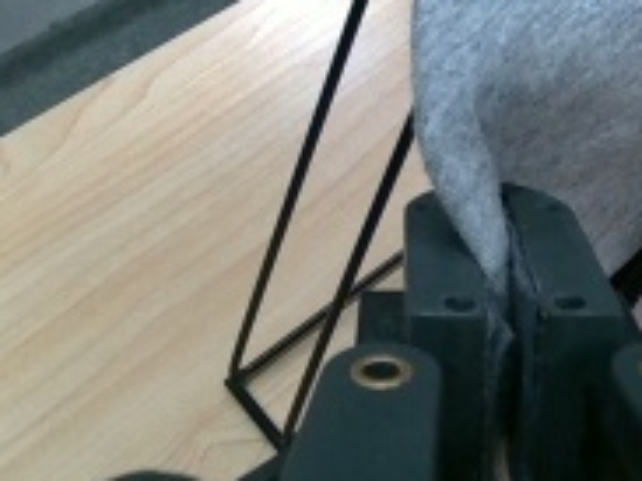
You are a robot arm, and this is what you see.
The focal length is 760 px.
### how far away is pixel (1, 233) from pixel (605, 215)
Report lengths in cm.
25.3

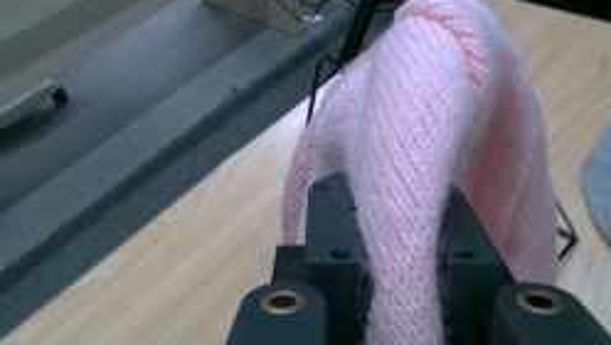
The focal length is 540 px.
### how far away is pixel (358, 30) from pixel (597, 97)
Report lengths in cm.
110.2

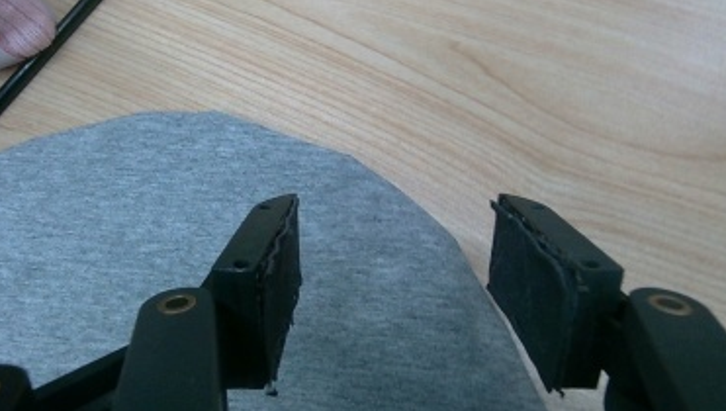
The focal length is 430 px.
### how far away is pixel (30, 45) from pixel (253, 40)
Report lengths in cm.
8.0

